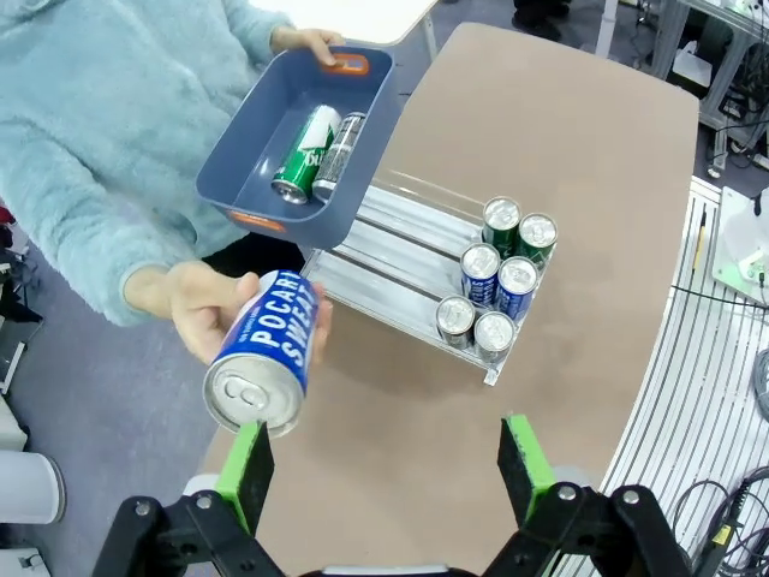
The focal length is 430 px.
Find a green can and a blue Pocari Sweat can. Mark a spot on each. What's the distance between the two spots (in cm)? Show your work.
Green can: at (292, 180), depth ≈ 51.8 cm
Blue Pocari Sweat can: at (262, 355), depth ≈ 21.8 cm
Difference across the image ≈ 17.9 cm
Depth difference = 51.8 − 21.8 = 30.0 cm
Distance = √(difference across the image² + depth difference²) = √(17.9² + 30.0²) = 34.9 cm
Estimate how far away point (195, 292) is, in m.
0.35
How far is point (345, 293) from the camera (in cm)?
72.2
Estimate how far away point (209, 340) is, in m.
0.35
